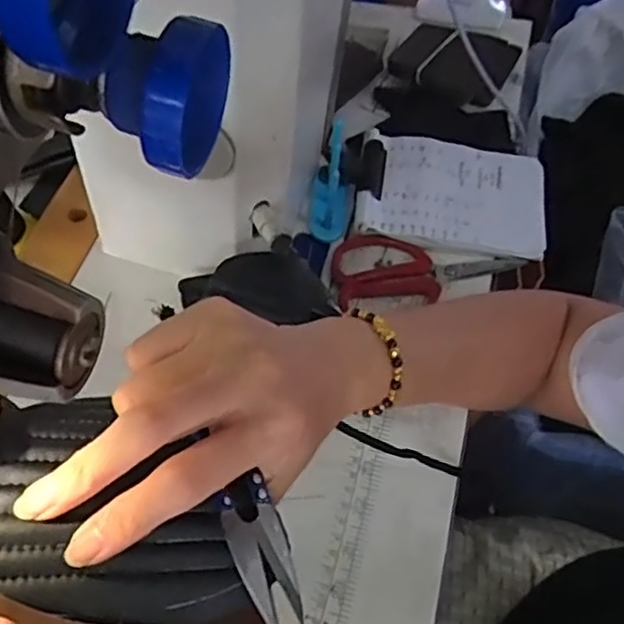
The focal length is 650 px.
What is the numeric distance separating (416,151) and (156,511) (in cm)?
40.2

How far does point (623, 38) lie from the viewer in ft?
2.50

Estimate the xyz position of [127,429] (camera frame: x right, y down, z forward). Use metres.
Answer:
(-0.059, 0.037, 0.205)

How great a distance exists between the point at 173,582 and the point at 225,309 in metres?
0.10

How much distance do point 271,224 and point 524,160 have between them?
0.23 meters

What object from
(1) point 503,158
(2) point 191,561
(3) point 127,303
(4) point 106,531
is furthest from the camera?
(1) point 503,158

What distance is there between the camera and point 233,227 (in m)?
0.42

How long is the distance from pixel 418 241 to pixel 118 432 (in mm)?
336

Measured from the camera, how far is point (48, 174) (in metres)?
0.54

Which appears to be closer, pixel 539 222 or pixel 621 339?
pixel 621 339

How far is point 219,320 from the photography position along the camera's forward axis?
0.812 ft

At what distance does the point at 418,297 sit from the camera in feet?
1.58

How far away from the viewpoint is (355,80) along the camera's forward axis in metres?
0.59

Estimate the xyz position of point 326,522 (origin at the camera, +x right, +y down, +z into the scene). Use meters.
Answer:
(0.009, 0.129, 0.396)

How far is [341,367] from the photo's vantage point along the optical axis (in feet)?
0.95

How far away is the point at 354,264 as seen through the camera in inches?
20.23

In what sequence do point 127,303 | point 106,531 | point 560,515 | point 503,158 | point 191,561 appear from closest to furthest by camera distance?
point 106,531
point 191,561
point 127,303
point 503,158
point 560,515

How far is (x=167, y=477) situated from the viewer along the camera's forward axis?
206mm

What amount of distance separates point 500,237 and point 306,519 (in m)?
0.25

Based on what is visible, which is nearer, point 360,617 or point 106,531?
point 106,531

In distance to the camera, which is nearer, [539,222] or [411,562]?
[411,562]

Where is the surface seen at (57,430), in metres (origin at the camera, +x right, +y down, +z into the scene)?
(-0.092, 0.043, 0.235)

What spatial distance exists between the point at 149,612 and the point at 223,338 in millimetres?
98
